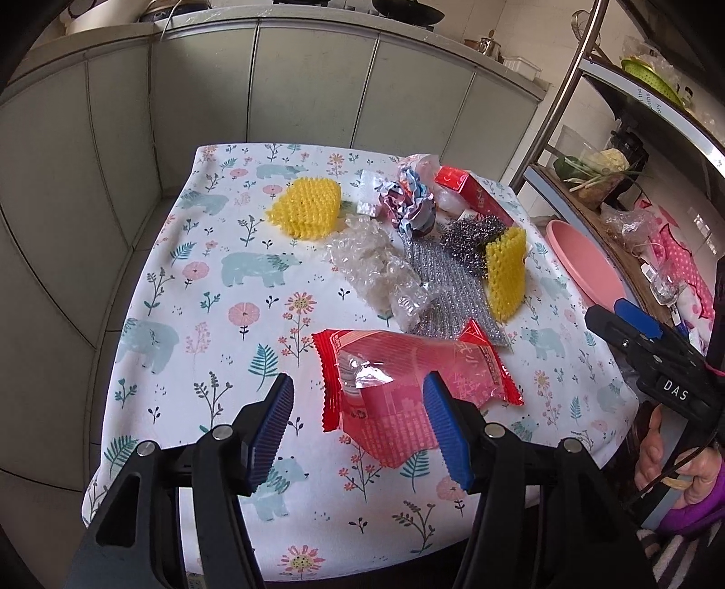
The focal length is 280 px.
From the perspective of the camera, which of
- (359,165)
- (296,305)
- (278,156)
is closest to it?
(296,305)

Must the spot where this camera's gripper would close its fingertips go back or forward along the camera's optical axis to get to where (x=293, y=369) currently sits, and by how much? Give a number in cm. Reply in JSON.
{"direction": "forward", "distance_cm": 4.0}

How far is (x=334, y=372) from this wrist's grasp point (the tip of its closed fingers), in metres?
0.02

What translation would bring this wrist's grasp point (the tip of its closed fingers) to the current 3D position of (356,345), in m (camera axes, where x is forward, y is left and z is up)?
(0.027, 0.002, 0.013)

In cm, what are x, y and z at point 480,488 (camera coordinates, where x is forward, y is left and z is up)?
(6.1, -3.4, -5.1)

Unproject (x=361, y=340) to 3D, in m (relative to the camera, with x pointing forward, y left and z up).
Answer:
(0.157, -0.001, -0.018)

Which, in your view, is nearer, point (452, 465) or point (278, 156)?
point (452, 465)

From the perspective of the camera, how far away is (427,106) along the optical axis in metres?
0.83

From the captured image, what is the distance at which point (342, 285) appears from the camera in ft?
0.72

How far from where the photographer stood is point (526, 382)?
7.98 inches

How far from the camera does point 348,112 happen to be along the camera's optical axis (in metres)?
0.82

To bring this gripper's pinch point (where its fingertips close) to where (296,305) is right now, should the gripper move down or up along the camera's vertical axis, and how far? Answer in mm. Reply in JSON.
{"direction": "up", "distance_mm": 37}

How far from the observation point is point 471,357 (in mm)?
170

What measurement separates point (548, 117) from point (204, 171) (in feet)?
2.59

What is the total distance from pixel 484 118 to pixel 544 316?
3.457 feet

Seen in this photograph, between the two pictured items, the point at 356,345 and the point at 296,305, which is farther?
the point at 296,305

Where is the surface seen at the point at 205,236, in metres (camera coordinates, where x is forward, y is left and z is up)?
(0.218, 0.139, 0.065)

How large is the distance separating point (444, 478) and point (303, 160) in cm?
37.3

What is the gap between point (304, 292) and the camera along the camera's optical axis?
209 millimetres

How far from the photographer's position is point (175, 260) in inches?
7.67

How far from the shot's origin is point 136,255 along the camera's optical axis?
2.327ft

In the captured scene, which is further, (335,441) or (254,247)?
(254,247)

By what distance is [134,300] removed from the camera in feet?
0.52

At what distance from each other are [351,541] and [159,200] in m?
1.25

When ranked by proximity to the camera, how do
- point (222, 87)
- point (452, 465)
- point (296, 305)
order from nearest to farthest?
point (452, 465) → point (296, 305) → point (222, 87)

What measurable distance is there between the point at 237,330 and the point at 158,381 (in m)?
0.07

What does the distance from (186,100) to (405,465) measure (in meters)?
1.10
